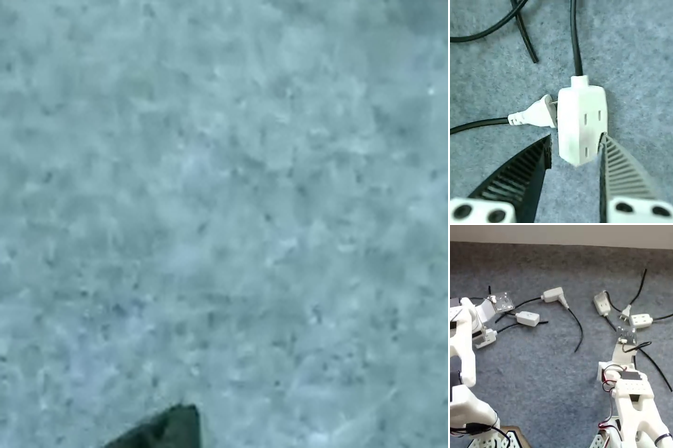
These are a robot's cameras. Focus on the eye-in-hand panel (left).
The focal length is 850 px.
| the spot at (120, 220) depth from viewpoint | 124 millimeters. |
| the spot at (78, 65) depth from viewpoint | 126 millimeters. |
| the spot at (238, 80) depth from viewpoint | 124 millimeters. |
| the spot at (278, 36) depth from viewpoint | 123 millimeters. |
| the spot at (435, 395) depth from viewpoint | 119 millimeters. |
